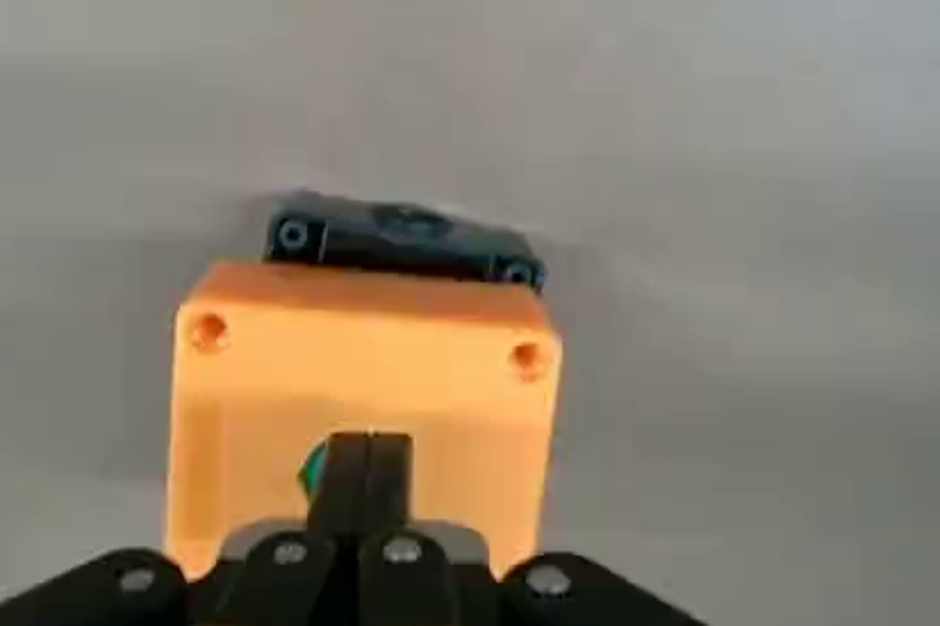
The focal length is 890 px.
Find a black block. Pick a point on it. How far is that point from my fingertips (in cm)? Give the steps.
Where the fingertips would meet: at (373, 481), depth ≈ 15.6 cm
Black block: at (406, 237), depth ≈ 22.1 cm
Forward = object depth - fingertip depth = 22.1 - 15.6 = 6.5 cm
Right of the fingertips ≈ 0.5 cm
Down from the fingertips ≈ -4.0 cm
Total distance = √(forward² + right² + down²) = √(6.5² + 0.5² + (-4.0)²) = 7.6 cm
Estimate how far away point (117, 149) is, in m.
0.247
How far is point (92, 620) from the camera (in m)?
0.096
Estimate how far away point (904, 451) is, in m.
0.268
